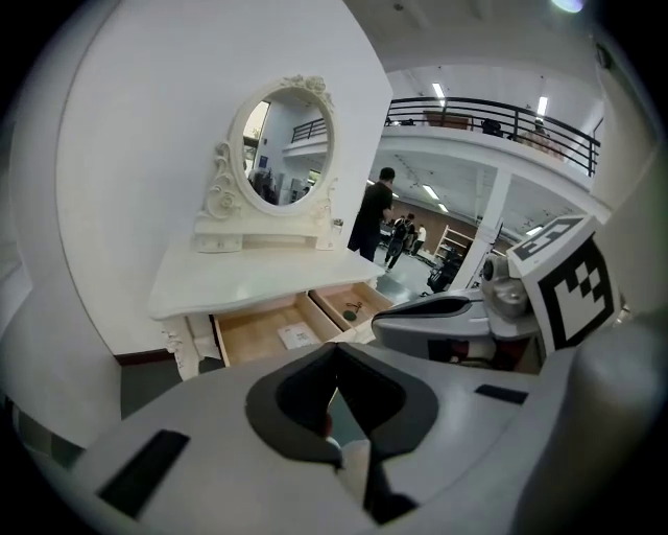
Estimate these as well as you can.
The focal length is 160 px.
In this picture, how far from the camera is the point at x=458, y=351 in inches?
In this image, the depth of the point at x=458, y=351 is roughly 3.3 inches.
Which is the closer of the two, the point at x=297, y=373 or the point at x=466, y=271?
Measured from the camera, the closer of the point at x=297, y=373 and the point at x=466, y=271 is the point at x=297, y=373.
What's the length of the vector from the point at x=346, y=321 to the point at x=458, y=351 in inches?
A string stretched from the point at x=346, y=321 to the point at x=458, y=351 would measure 16.8 inches.
